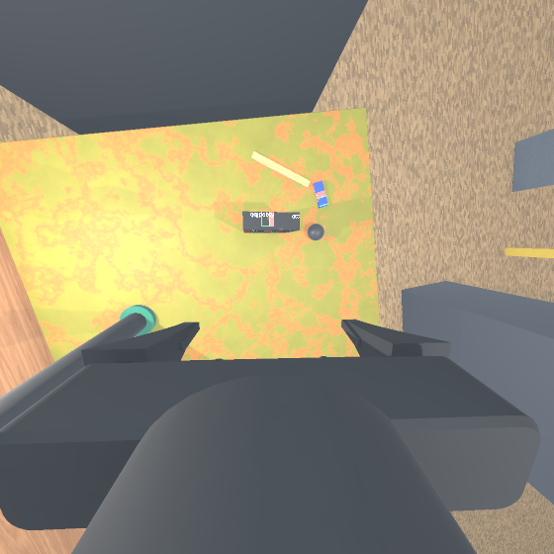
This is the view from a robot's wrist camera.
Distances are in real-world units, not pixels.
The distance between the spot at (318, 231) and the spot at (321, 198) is 10.7 cm.
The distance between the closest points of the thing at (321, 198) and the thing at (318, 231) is 4.9 cm.
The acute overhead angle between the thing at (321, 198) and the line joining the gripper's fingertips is 73°.
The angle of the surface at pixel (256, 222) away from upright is 90°.
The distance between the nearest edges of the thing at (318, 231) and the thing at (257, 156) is 10.5 cm.
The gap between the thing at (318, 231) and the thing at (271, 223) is 6.4 cm.
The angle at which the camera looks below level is 77°.
